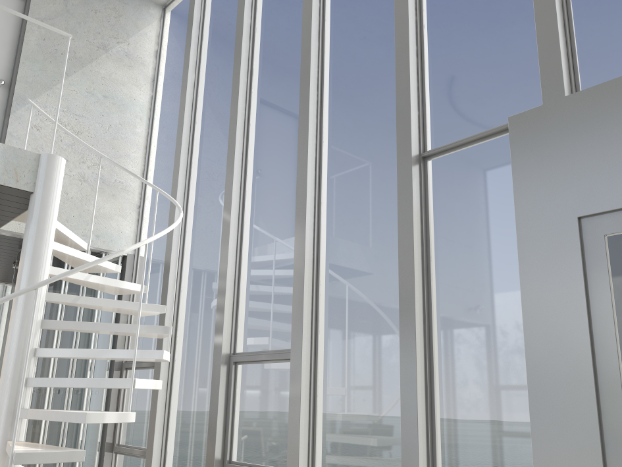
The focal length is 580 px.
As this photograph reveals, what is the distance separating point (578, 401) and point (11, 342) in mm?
3501

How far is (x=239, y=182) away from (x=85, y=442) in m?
3.01

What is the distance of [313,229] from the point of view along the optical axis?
13.2 ft

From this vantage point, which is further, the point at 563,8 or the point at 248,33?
the point at 248,33

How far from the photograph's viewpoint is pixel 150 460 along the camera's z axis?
15.9ft

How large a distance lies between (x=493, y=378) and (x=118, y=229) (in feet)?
14.2

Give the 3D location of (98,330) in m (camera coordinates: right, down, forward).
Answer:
(-1.52, 0.69, 4.21)

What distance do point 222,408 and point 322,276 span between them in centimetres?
131

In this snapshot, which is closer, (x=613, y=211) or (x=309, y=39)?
(x=613, y=211)

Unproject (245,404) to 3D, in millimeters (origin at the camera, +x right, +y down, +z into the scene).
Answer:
(-479, 1246, 4252)

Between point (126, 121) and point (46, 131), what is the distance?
858 millimetres

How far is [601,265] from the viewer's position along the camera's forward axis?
2479 millimetres

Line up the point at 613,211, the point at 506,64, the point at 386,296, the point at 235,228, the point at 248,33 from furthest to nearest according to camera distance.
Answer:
the point at 248,33, the point at 235,228, the point at 386,296, the point at 506,64, the point at 613,211

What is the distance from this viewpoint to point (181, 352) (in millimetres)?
5048

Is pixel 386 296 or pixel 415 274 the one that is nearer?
pixel 415 274

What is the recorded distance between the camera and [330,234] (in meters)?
3.94

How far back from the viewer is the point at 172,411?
497cm

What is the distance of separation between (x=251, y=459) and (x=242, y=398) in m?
0.43

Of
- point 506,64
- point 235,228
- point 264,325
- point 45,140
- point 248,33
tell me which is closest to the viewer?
point 506,64

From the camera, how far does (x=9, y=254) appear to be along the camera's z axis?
6.16 m

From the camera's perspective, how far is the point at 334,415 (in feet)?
11.7

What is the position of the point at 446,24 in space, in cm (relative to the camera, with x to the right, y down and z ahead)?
(83, -127, 355)

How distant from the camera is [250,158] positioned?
16.0 ft
